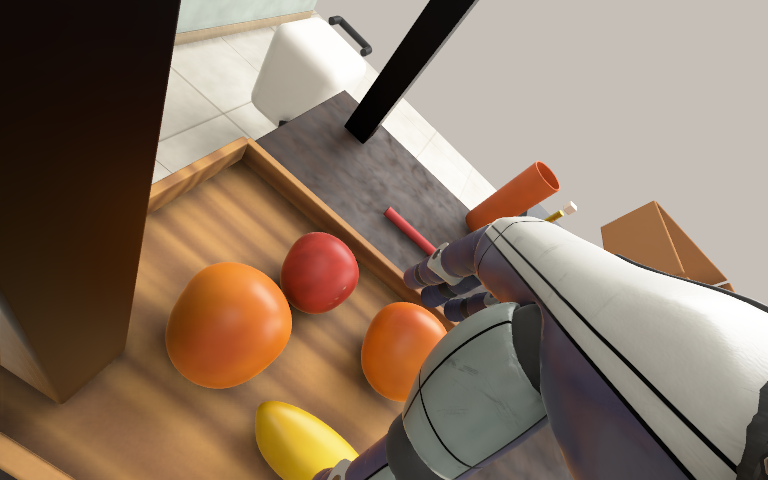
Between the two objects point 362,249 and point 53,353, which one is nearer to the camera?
point 53,353

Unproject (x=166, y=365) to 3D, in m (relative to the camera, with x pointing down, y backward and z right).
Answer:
(0.093, -0.250, -0.162)

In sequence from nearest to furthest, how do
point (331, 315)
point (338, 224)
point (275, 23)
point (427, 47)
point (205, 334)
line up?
point (205, 334) < point (331, 315) < point (338, 224) < point (427, 47) < point (275, 23)

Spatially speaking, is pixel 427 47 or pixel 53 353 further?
pixel 427 47

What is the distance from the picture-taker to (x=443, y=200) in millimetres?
635

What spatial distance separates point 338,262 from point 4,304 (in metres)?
0.22

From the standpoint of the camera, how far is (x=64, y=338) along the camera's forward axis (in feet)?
0.45

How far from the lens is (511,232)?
108 millimetres

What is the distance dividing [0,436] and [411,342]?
9.93 inches

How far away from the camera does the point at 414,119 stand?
98.13 inches

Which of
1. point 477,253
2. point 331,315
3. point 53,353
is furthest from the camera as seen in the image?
point 331,315

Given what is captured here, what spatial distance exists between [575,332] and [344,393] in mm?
294

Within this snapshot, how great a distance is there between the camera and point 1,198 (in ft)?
0.21

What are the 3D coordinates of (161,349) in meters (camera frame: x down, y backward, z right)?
(0.082, -0.253, -0.167)

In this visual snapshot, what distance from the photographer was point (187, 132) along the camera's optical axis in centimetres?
133.3

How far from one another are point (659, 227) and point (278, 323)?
0.53 meters

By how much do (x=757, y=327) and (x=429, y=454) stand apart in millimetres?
69

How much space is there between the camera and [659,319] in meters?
0.06

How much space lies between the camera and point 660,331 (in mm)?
53

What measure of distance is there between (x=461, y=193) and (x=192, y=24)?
175.8 cm

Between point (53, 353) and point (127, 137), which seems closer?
point (127, 137)

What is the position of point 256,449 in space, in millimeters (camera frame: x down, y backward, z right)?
(160, -257, -97)

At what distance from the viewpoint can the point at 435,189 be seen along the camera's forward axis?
638 millimetres
